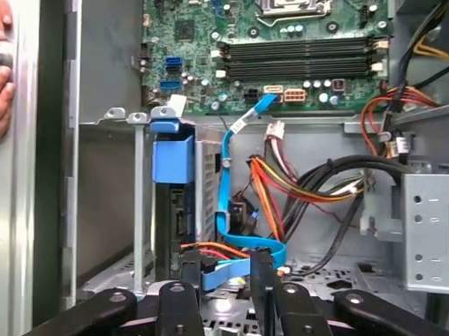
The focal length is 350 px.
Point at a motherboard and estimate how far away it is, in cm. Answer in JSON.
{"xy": [264, 3], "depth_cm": 35.2}
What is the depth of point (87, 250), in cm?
26.3
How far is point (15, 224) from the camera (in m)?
0.434
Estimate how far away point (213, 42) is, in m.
0.367
